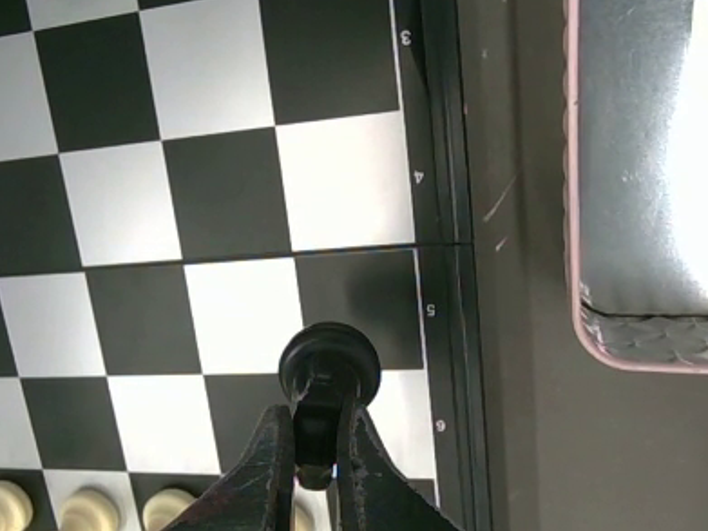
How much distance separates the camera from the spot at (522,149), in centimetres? 20.5
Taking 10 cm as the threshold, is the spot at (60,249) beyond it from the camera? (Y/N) Y
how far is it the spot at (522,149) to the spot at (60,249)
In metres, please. 0.145
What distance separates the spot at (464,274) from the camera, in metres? 0.195
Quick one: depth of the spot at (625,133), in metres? 0.195
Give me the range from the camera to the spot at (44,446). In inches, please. 9.7
